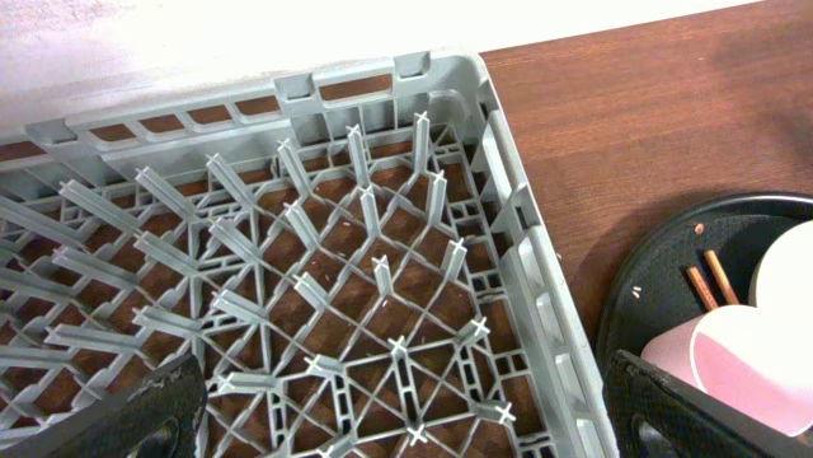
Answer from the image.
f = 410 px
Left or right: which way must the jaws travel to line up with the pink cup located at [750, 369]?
My answer: right.
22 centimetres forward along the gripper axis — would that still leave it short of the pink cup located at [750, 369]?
nope
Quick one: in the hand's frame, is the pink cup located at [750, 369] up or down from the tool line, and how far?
You'd move 12.7 centimetres down.
